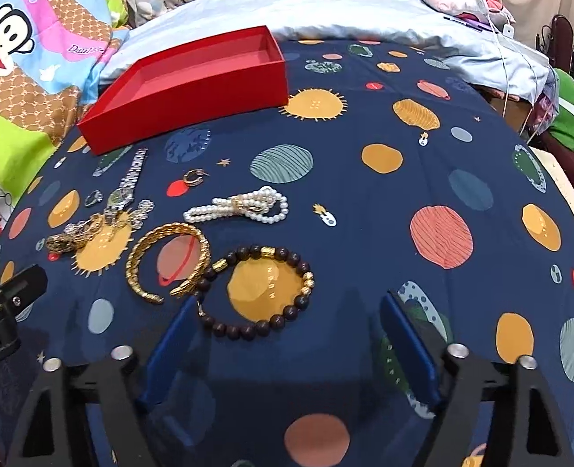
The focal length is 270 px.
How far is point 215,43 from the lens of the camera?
37.0 cm

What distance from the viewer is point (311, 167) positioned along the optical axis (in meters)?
0.20

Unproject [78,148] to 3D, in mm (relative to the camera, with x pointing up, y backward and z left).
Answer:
(118, -289, 298)

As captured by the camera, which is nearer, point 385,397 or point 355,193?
point 385,397

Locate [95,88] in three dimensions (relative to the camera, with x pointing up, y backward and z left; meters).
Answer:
(0.301, -0.404, 0.406)

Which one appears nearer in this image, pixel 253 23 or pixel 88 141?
pixel 88 141

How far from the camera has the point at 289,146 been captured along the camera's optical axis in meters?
0.22

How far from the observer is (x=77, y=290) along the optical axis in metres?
0.16

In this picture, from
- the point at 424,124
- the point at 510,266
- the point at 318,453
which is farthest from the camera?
the point at 424,124

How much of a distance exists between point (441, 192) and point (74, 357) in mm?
287

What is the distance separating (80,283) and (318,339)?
7.00 inches

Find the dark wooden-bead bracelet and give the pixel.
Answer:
(263, 291)

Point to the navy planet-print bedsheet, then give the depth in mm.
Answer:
[377,203], 177 mm

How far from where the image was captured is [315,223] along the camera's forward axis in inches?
6.78

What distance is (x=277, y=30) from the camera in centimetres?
39.8

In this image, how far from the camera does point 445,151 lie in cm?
20.3

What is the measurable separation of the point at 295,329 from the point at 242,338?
2.8cm

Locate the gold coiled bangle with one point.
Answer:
(168, 262)

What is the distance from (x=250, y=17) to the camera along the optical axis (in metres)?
0.48

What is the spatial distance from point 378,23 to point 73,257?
61.6 cm
